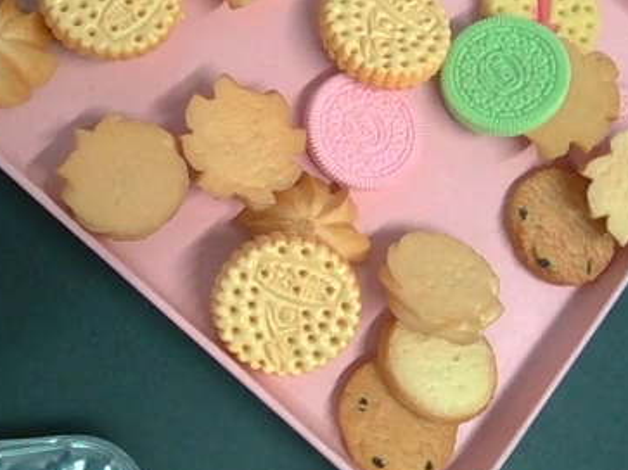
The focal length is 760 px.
Looking through the camera, how would the orange cookie at x=400, y=444 have to move, left/right, up/down and forward/back, to end up at the pale pink cookie at x=364, y=128? In centimeters, please. No need to be exact. Use signs: + is right and up and forward.
-1, 11, 2

Is the pale pink cookie at x=364, y=128 thinner than 7 cm across?
Yep

